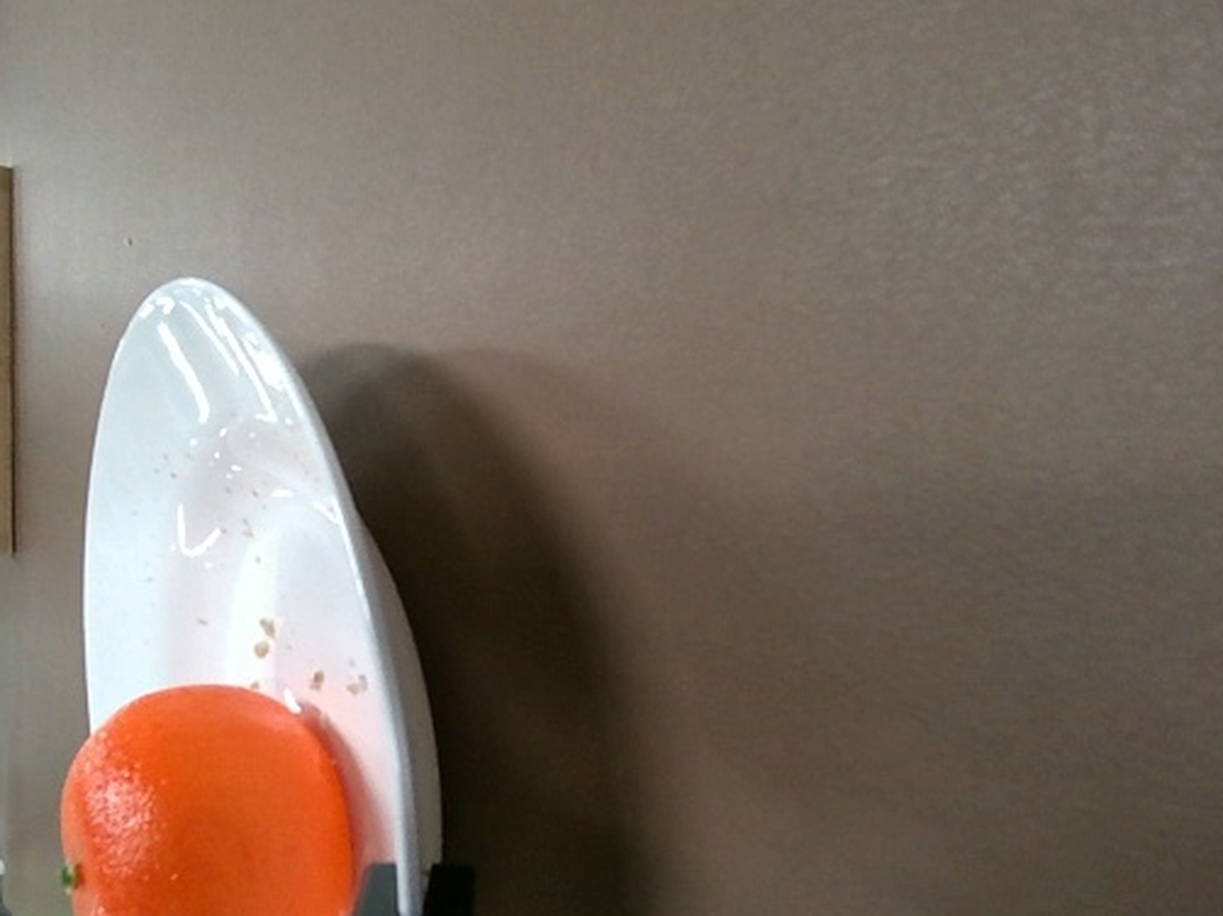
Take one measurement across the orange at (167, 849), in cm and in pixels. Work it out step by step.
Real size ≈ 5.9 cm
Edge pixels: (66, 862), (349, 826)
Apparent size = √((349 − 66)² + (862 − 826)²) = 285 px
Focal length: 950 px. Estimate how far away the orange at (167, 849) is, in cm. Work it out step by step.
Distance from the camera = focal length × real size / apparent size = 950 × 5.9 / 285 = 19.7 cm
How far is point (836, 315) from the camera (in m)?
0.124
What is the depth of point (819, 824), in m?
0.130
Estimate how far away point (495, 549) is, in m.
0.185
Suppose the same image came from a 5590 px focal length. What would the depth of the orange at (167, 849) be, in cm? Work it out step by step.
Distance from the camera = focal length × real size / apparent size = 5590 × 5.9 / 285 = 115.7 cm
